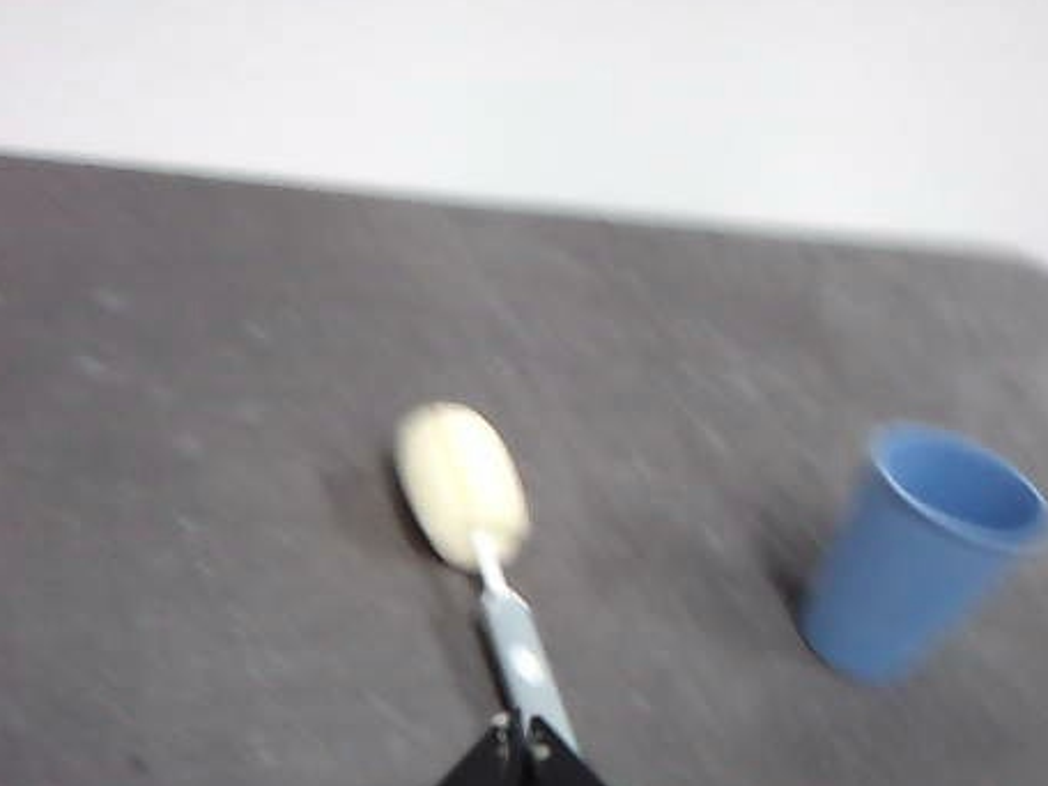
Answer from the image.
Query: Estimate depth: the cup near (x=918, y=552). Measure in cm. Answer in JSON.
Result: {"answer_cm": 45.2}
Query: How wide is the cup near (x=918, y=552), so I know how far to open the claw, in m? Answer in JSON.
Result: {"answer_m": 0.072}
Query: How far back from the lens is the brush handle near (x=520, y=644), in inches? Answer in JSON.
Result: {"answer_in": 17.3}
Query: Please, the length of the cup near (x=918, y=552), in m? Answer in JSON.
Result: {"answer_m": 0.123}
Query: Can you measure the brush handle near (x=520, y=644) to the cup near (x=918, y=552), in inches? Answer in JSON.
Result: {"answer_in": 6.9}
